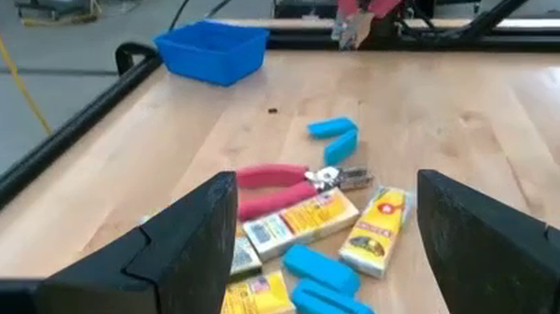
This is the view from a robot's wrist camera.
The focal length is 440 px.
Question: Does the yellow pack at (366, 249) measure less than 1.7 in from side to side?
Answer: yes

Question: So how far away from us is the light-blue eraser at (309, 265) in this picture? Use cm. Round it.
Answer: 32 cm.

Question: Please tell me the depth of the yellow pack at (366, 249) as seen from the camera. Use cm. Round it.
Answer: About 33 cm from the camera.

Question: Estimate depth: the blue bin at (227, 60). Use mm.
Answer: Depth: 608 mm.

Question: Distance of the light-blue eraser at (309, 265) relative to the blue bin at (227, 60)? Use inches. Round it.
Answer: My estimate is 14 in.

